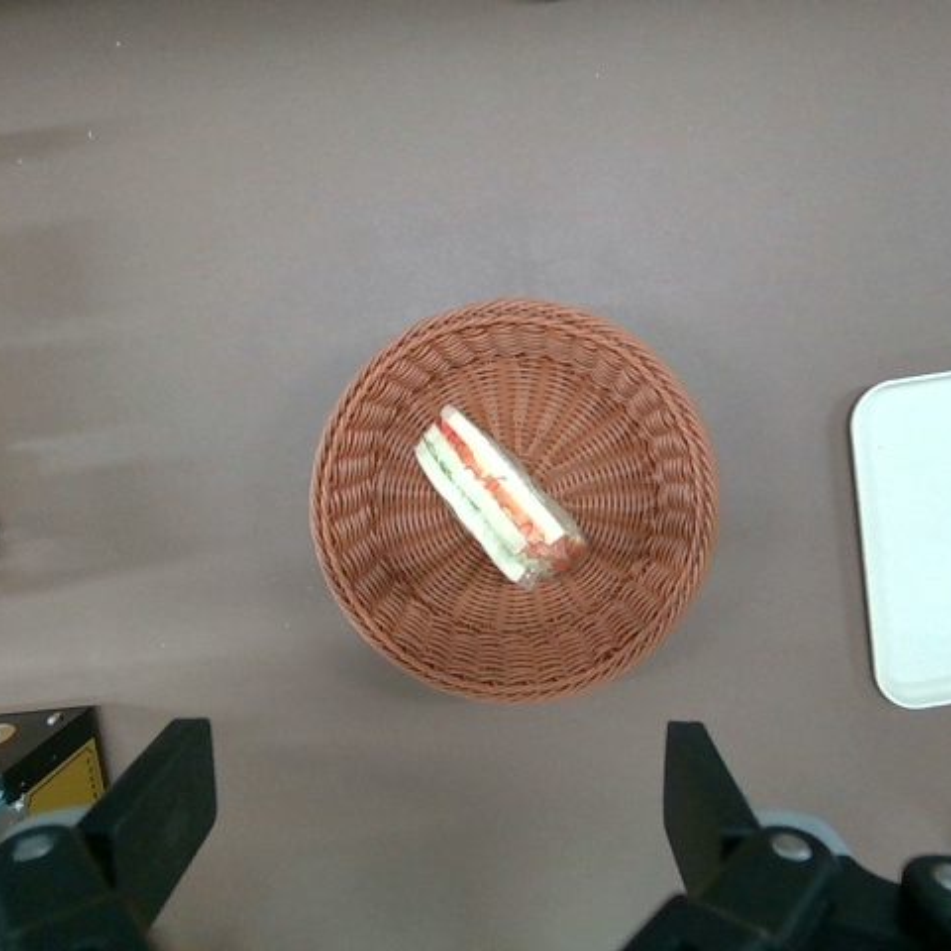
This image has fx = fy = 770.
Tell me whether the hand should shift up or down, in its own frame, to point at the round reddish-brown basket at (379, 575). down
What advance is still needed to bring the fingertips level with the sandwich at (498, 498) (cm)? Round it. 35 cm
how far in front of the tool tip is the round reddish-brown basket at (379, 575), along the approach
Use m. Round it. 0.42 m
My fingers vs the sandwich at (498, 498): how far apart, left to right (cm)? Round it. right by 1 cm
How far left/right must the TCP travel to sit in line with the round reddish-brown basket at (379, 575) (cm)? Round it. left by 8 cm
